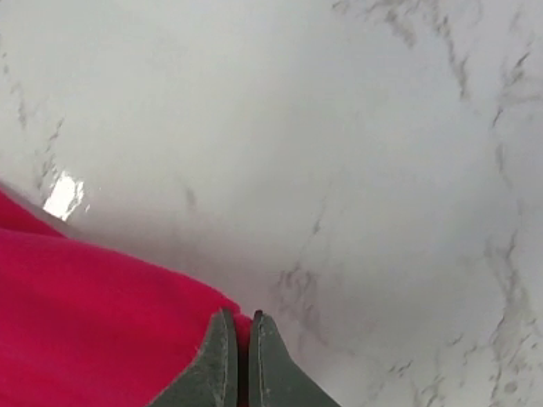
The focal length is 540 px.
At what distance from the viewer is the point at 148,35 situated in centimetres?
21.1

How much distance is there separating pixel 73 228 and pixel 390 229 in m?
0.122

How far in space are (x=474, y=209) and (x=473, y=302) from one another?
3.5 cm

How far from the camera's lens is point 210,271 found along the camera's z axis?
0.207 metres

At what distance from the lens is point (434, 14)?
0.679 ft

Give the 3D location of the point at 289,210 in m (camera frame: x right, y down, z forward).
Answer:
(0.007, 0.003, 0.207)

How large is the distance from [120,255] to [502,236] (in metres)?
0.142

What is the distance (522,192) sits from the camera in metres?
0.204

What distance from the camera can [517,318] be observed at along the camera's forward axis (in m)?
0.202

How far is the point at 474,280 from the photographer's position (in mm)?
203

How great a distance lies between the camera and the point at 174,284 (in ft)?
0.626

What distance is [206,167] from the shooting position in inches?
8.20

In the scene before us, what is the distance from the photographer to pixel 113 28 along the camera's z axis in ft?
0.692

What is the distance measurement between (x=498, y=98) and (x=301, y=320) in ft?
0.361

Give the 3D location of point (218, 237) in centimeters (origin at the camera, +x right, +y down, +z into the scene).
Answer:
(-2.0, 1.4, 20.7)

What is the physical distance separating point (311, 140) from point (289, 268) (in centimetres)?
4.9

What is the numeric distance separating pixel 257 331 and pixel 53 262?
10.3 cm

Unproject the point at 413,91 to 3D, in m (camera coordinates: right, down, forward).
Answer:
(0.053, -0.041, 0.206)
